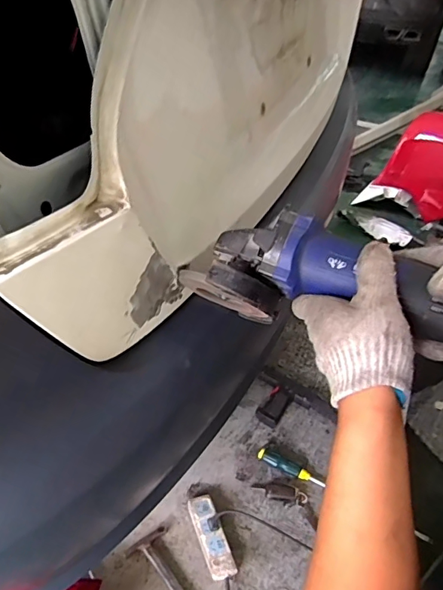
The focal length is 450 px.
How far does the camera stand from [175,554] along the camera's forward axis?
2.740ft

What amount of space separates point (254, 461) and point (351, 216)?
78.41 inches

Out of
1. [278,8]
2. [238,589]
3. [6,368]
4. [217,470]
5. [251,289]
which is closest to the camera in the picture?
[6,368]

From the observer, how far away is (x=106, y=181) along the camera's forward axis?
351 millimetres

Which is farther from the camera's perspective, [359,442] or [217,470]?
[217,470]

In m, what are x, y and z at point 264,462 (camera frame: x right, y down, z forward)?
(0.100, 0.405, 1.013)

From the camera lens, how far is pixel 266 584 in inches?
31.77

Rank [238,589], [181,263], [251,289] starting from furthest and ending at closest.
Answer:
[238,589] → [181,263] → [251,289]

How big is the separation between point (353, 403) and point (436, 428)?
5.380ft

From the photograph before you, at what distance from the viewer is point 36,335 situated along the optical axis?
0.310 meters

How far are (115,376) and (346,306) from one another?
208 mm

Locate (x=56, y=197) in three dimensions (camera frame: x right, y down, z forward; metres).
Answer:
(-0.137, -0.074, 0.378)

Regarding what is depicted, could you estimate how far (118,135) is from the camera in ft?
1.188

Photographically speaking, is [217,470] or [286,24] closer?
[286,24]

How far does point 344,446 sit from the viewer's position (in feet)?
1.145

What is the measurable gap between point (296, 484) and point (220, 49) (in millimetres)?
839

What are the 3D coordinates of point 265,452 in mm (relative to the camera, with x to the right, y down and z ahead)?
(102, 382, 1015)

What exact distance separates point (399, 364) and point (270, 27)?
46.2 centimetres

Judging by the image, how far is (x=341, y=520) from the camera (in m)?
0.337

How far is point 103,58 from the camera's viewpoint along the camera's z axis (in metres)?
0.378

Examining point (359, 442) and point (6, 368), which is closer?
point (6, 368)

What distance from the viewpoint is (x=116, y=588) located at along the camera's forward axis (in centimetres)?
77.4

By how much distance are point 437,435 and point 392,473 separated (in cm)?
161.1
